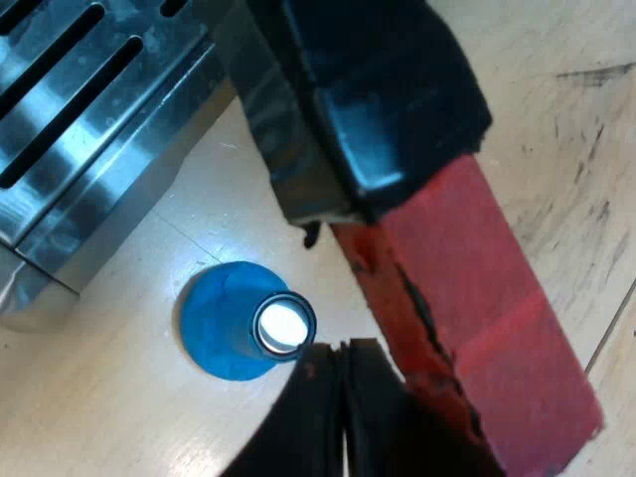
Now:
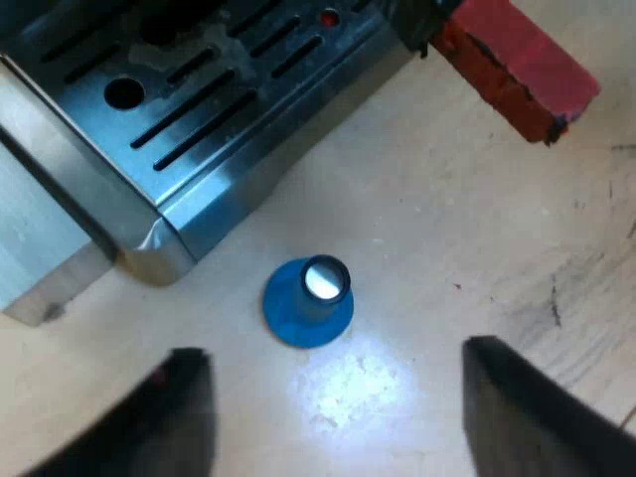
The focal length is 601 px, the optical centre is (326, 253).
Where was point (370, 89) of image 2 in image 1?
hidden
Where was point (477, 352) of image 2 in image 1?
on the gripper
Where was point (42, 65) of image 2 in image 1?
out of view
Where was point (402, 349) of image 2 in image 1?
hidden
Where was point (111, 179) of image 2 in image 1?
out of view
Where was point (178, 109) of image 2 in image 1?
[19, 80]
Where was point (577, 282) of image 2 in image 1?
[529, 242]
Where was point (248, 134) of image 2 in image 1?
[140, 112]
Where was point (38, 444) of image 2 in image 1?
out of view
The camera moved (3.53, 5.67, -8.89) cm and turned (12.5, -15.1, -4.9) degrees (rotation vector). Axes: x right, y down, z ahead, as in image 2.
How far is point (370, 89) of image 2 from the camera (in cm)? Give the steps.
In image 1: hidden, so can't triangulate
Depth by eye ≈ 35.5 cm
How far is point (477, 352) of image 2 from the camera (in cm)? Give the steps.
In image 1: it moves with the camera, so can't triangulate
Depth by eye ≈ 10.7 cm
